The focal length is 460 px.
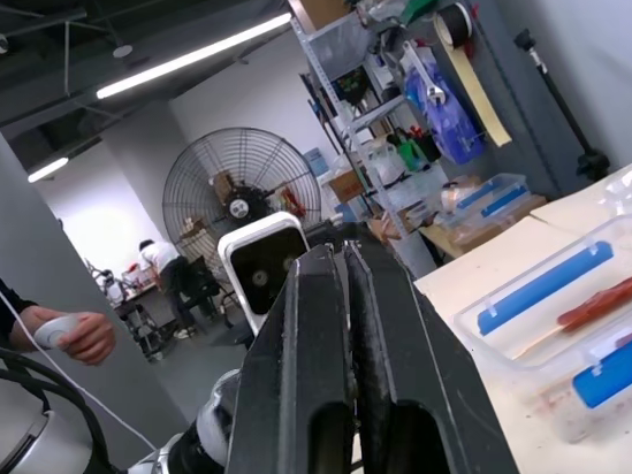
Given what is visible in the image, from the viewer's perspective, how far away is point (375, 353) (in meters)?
0.065

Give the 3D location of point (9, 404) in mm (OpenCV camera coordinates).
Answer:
(-189, 104, 283)

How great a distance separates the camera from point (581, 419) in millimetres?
322

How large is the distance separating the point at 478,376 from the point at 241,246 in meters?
0.177

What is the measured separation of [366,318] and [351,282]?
0.044 ft

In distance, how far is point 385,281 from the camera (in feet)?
0.247

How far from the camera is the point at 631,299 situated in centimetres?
40.4

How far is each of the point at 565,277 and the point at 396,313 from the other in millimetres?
424

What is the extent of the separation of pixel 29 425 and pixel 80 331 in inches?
21.19

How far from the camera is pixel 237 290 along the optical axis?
233mm

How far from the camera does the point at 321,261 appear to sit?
0.269 feet

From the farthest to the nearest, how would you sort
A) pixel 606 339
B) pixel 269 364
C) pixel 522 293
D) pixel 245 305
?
pixel 522 293 > pixel 606 339 > pixel 245 305 > pixel 269 364

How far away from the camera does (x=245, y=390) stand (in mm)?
61

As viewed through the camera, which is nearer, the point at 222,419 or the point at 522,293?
the point at 222,419

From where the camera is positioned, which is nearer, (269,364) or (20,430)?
(269,364)

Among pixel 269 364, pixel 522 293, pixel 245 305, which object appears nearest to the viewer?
pixel 269 364

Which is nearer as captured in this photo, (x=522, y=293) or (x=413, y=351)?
(x=413, y=351)

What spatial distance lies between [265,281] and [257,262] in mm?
10

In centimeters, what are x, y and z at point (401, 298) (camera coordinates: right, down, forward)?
(1.3, 1.0, 7.2)

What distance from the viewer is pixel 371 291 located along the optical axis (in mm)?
73

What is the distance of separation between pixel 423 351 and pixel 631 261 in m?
0.485

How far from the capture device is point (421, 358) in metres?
0.063

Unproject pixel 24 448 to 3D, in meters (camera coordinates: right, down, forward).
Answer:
(-0.171, 0.124, 0.270)
